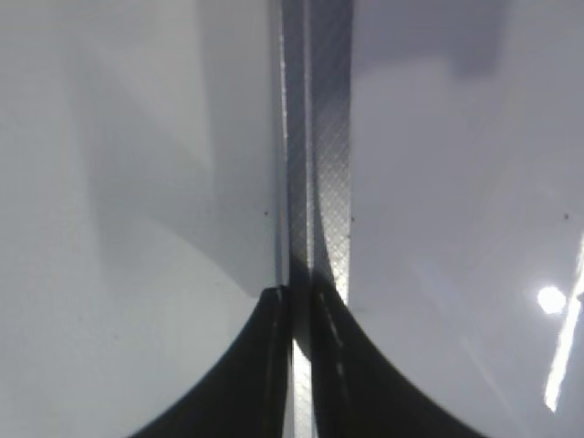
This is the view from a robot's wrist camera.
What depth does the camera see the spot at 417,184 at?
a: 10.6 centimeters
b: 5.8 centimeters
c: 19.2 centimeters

a

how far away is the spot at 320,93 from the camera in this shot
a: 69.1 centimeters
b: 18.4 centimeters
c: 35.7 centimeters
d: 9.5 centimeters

d

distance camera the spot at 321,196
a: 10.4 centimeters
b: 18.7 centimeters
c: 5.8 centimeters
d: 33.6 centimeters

a

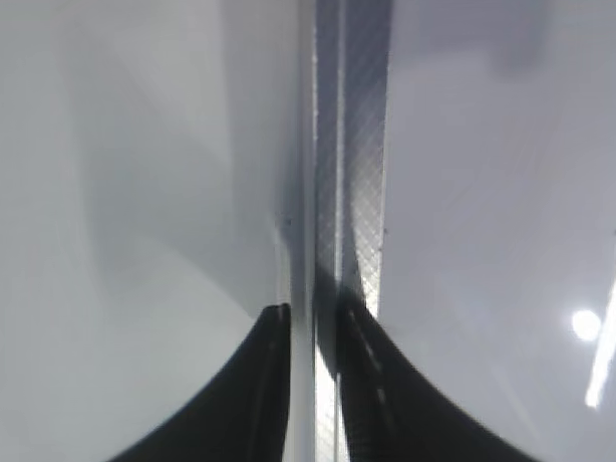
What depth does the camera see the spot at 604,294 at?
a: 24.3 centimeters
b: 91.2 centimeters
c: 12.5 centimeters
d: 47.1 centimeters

c

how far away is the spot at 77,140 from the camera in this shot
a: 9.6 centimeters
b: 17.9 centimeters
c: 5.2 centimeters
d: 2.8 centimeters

a

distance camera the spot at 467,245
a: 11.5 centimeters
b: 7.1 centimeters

a

